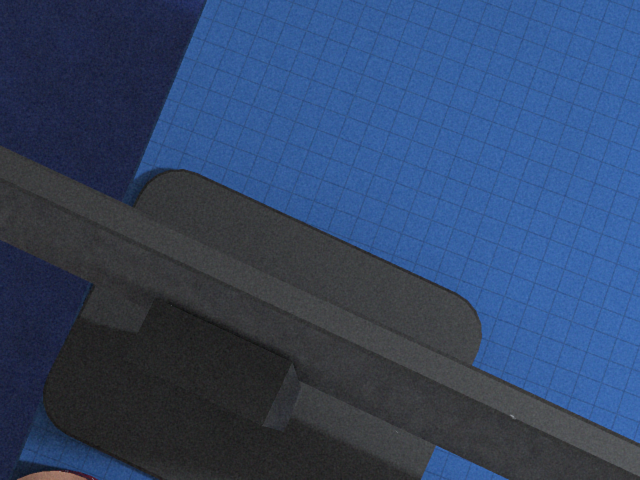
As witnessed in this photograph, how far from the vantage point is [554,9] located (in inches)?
29.83

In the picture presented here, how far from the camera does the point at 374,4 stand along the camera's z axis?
0.758m

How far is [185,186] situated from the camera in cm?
72.9

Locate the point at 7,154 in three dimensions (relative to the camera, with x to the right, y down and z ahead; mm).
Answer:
(-74, -20, 293)

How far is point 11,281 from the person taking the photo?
5.170 ft

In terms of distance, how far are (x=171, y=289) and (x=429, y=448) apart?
1.158 feet

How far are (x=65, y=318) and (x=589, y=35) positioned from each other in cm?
97.5

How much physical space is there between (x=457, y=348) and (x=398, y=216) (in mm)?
87

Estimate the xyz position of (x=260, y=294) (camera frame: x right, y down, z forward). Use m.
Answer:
(-0.014, 0.013, 0.288)

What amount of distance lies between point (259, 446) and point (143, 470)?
6.8 cm

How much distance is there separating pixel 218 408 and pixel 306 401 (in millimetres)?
51

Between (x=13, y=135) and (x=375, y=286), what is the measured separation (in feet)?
3.281

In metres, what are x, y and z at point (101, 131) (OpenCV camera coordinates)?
(-0.285, -0.142, 1.608)

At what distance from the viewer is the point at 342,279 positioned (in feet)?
2.364

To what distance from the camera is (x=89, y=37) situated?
162.8 cm

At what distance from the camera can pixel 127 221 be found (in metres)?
0.291

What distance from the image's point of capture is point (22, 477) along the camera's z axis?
68.1cm

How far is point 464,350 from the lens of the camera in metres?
0.714
